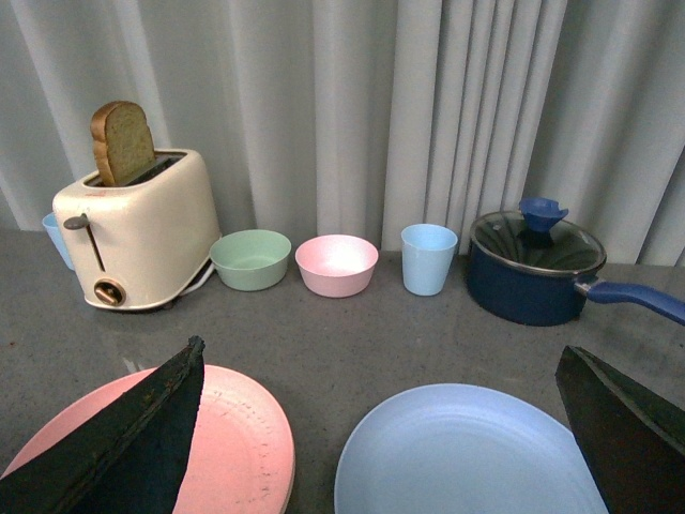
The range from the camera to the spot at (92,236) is 488 mm.
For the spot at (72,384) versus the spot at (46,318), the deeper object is the spot at (46,318).
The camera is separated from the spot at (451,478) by 361 mm.
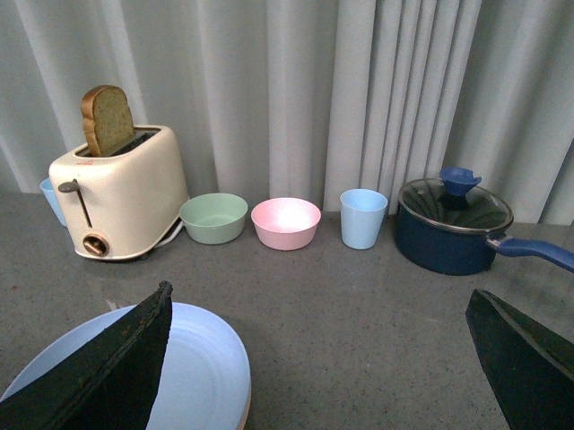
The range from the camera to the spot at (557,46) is 544 mm.
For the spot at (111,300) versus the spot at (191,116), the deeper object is the spot at (191,116).
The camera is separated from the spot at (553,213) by 669 mm.
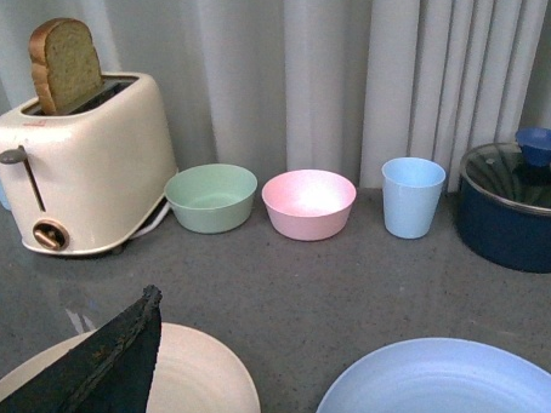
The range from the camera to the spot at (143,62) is 678 mm.
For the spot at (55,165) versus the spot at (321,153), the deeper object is the spot at (321,153).
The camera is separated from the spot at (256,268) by 551 mm.
